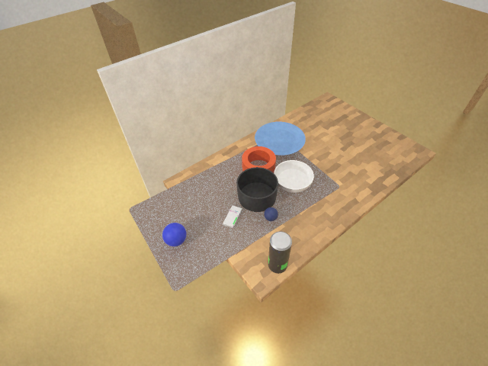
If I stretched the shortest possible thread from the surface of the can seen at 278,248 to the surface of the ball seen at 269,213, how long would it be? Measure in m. about 0.105 metres
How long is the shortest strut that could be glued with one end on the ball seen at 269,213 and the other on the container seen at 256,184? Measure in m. about 0.010 metres
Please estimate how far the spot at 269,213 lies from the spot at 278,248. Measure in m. about 0.189 metres
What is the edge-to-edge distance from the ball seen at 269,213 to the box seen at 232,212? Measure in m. about 0.073 metres
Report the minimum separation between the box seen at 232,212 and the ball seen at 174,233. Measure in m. about 0.111 metres
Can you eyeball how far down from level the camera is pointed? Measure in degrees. about 49 degrees
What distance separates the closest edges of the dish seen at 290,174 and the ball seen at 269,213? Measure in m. about 0.085 metres
